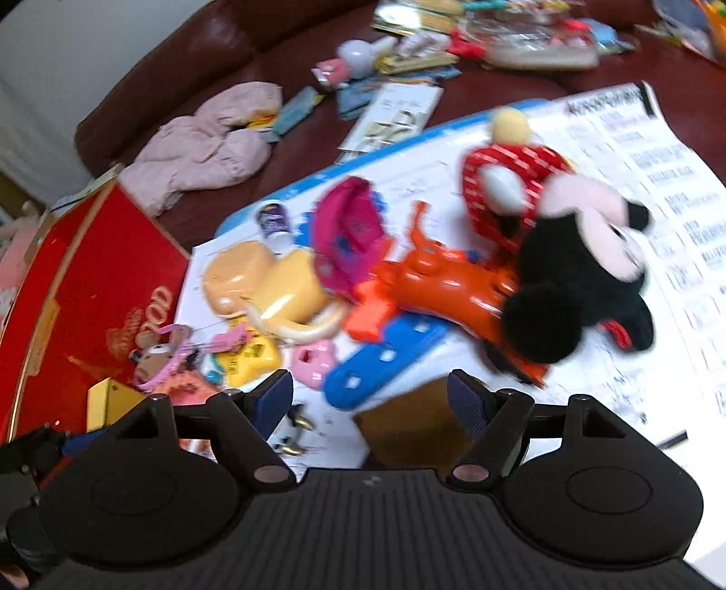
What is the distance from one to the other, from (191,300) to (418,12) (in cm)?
82.6

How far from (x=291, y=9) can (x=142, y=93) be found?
57.8 centimetres

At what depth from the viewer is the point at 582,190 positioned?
18.0cm

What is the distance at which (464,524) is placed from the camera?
4.2cm

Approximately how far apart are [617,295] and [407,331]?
0.170 meters

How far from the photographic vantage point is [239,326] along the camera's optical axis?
13.96 inches

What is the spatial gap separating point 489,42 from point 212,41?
78.5 cm

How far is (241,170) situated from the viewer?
2.211ft

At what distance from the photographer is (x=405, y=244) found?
0.359 m

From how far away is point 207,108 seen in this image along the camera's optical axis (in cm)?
78.2

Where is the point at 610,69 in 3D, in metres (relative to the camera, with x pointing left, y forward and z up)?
(-0.475, 0.436, 0.454)

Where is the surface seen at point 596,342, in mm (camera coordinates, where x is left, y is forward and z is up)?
(-181, 231, -38)

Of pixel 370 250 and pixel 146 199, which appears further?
pixel 146 199

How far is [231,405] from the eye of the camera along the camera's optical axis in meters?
0.087

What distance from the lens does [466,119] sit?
432 mm

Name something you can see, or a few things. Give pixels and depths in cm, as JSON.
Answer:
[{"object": "blue perforated strip", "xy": [386, 354], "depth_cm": 28.3}]

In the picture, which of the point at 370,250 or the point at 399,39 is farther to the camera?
the point at 399,39

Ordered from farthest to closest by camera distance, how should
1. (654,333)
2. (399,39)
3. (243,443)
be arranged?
1. (399,39)
2. (654,333)
3. (243,443)
